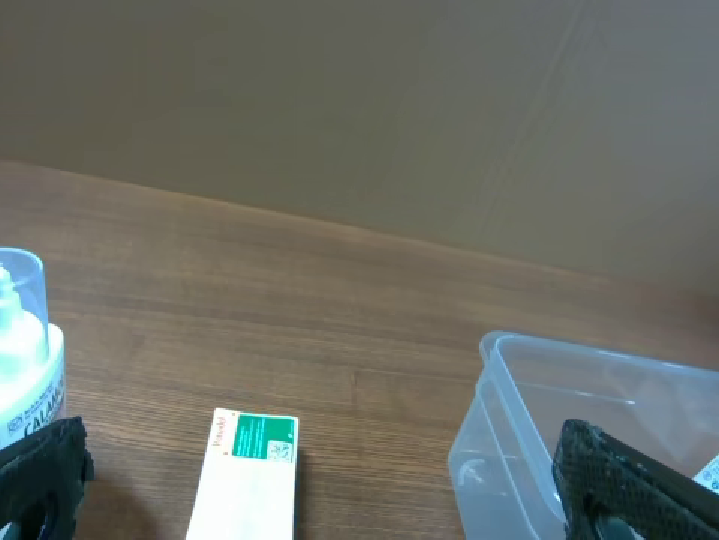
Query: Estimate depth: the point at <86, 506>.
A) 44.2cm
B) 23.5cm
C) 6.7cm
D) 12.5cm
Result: B) 23.5cm
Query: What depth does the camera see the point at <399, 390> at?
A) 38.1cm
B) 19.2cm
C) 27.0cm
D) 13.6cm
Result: A) 38.1cm
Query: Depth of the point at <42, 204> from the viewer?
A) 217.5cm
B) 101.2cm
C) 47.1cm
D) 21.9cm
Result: C) 47.1cm
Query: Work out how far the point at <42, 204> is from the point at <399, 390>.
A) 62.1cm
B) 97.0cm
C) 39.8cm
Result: C) 39.8cm
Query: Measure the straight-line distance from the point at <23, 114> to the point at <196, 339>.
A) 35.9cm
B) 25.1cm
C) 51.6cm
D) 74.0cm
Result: A) 35.9cm
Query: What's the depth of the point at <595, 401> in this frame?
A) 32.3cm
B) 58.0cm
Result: A) 32.3cm
